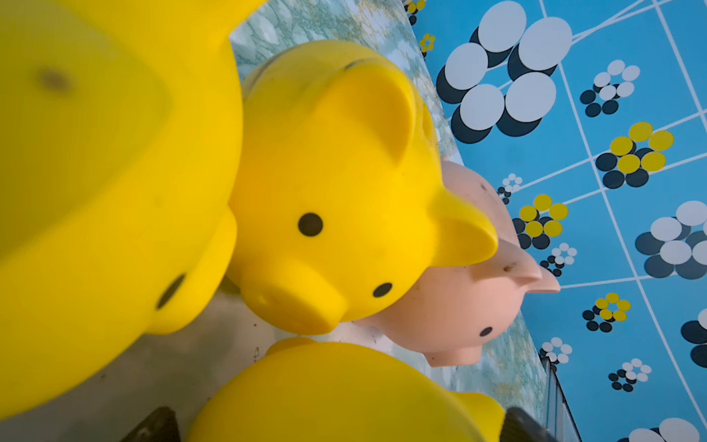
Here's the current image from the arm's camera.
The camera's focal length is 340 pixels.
Operator: What's the depth of pixel <580, 432> in this frame?
[A] 148.6 cm
[B] 97.1 cm
[C] 227.5 cm
[D] 63.4 cm
Robot: [D]
Operator: What depth would a depth sensor at the camera report for pixel <706, 404>?
[A] 36.8 cm
[B] 54.6 cm
[C] 24.9 cm
[D] 16.8 cm
Robot: [B]
Operator: From where this photo was taken, how far away is pixel <460, 345>?
[A] 39.1 cm
[B] 18.3 cm
[C] 178.6 cm
[D] 83.6 cm
Robot: [B]
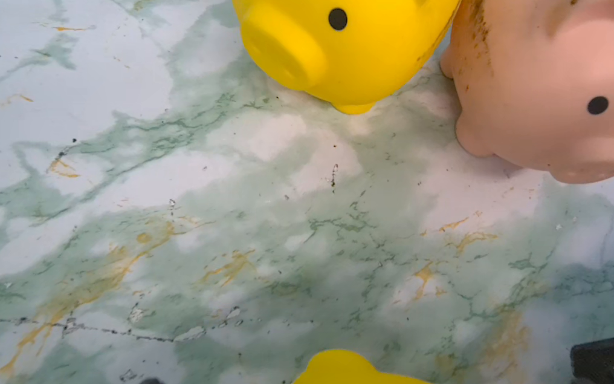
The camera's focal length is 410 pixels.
Operator: What's the depth of pixel <92, 296> in this frame?
[A] 52.9 cm
[B] 30.1 cm
[C] 17.2 cm
Robot: [C]
Operator: What depth would a depth sensor at the camera report for pixel <268, 112>?
[A] 21.1 cm
[B] 30.0 cm
Robot: [A]
Operator: From where this photo was taken, how far away is pixel <292, 320>?
[A] 87.9 cm
[B] 51.5 cm
[C] 17.7 cm
[D] 30.2 cm
Robot: [C]
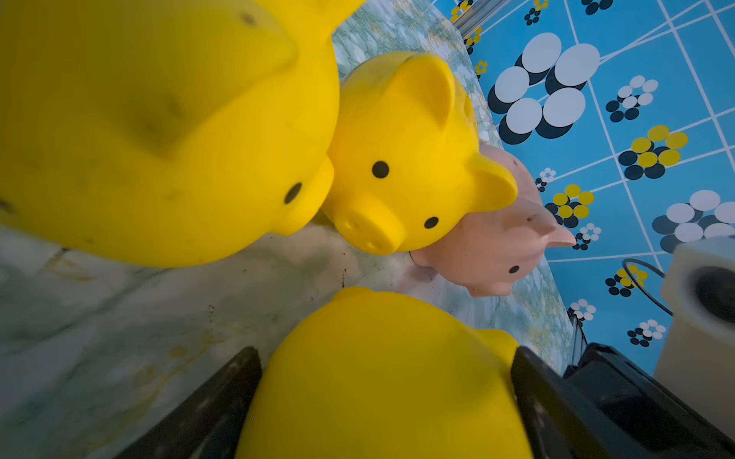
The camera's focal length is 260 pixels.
Operator: What's the depth of pixel <626, 219> in this frame?
[A] 52.9 cm
[B] 26.7 cm
Robot: [A]
Operator: What depth would a depth sensor at the camera report for pixel <390, 92>?
[A] 11.1 cm
[B] 44.8 cm
[C] 28.1 cm
[D] 17.6 cm
Robot: [A]
Operator: From where this photo was taken, how far away is pixel <198, 302>?
[A] 2.2 cm
[B] 10.4 cm
[C] 4.7 cm
Robot: [B]
